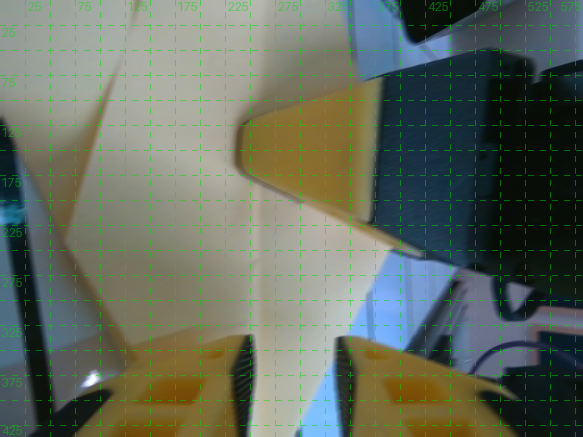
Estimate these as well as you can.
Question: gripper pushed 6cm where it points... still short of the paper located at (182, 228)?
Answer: No

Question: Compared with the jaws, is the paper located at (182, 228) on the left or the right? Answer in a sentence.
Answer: From the hand's current position, the paper located at (182, 228) is to the left.

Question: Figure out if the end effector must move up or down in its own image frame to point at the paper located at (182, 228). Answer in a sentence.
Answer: To point straight at the paper located at (182, 228), the robot's hand shifts in its camera picture up.

